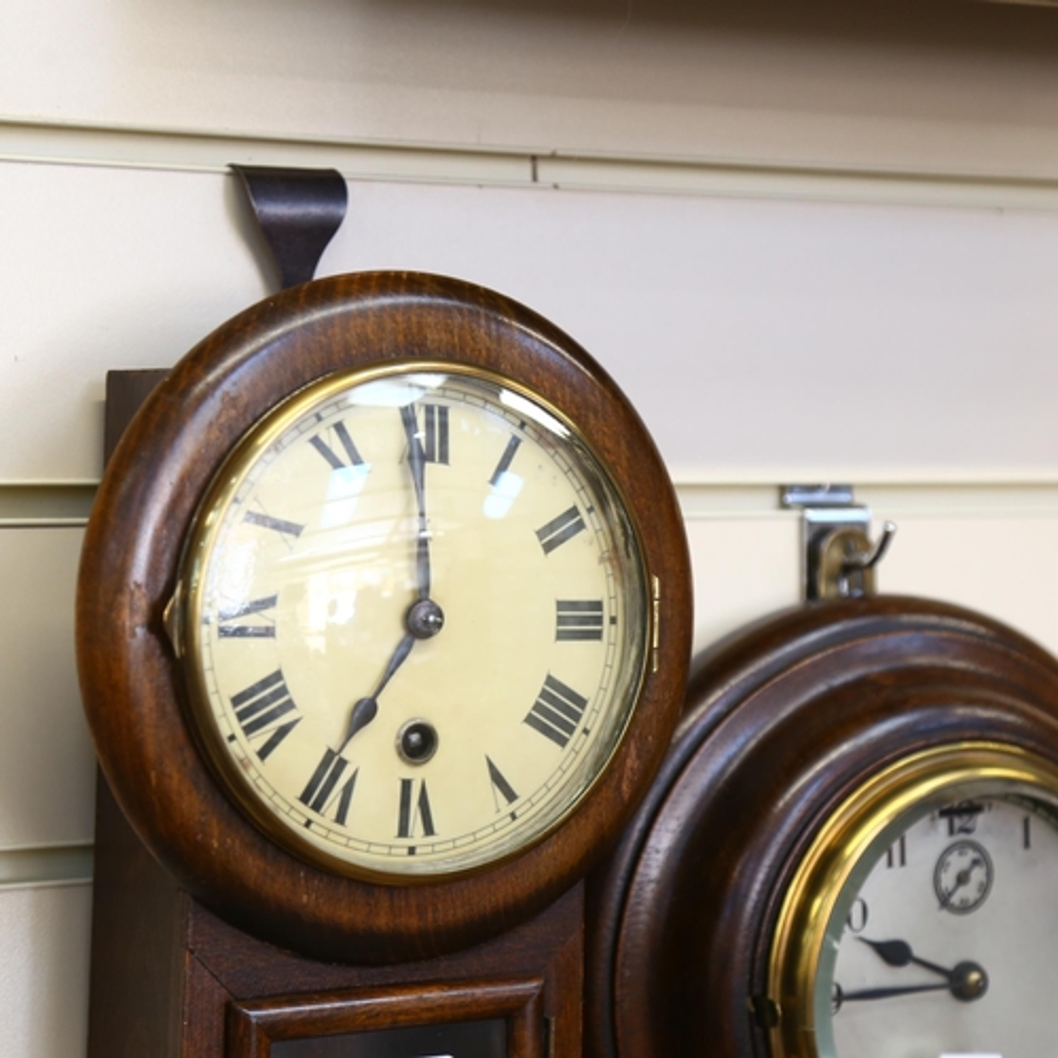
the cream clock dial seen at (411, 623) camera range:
77.7 cm.
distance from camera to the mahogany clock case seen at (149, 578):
75.3 cm.
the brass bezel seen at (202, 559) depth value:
75.0 cm.
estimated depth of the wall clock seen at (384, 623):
77.5 cm.
